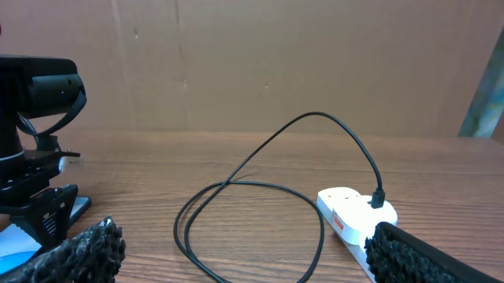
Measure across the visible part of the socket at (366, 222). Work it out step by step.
Physical size: about 7.1 cm
Opposite edges: (342, 241), (391, 204)
Apparent size = sqrt((391 - 342)^2 + (241 - 204)^2) = 61 px
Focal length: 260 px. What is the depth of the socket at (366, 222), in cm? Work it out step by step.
Distance from the camera = focal length * physical size / apparent size = 260 * 7.1 / 61 = 30.3 cm
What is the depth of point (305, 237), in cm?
32.8
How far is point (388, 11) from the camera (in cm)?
51.0
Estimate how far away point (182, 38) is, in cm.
55.5
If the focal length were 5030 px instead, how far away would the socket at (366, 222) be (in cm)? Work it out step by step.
Distance from the camera = focal length * physical size / apparent size = 5030 * 7.1 / 61 = 585.5 cm
